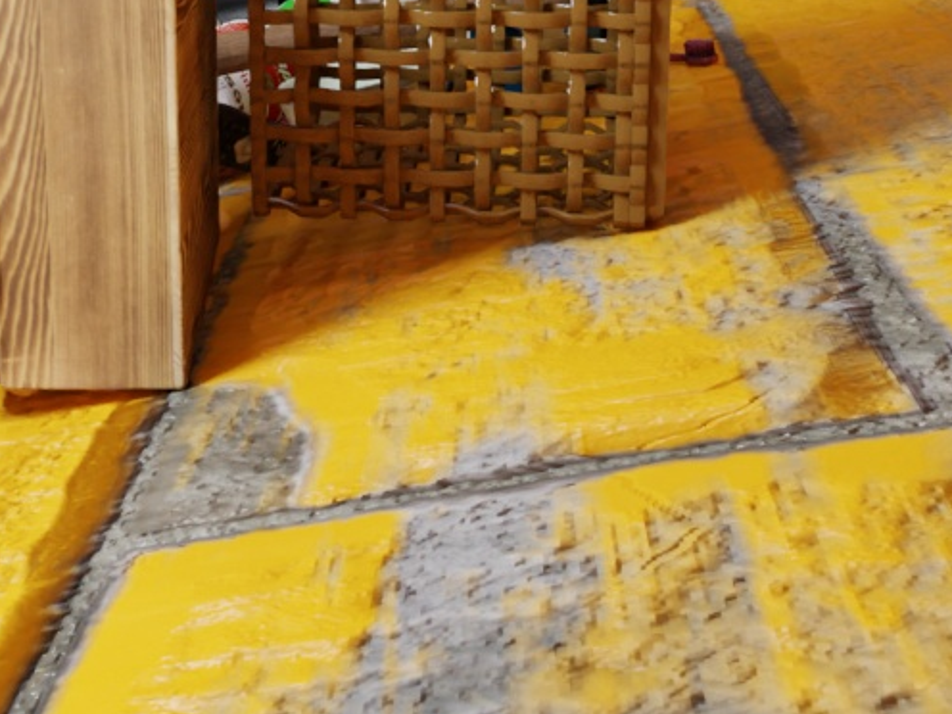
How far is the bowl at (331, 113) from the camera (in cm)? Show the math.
Opposite edges: (264, 113), (427, 113)
Real span ≈ 11.2 cm
Apparent span = 427 - 264 = 163 px
Focal length ≈ 1760 px
Distance = focal length * real span / apparent span = 1760 * 11.2 / 163 = 120.9 cm
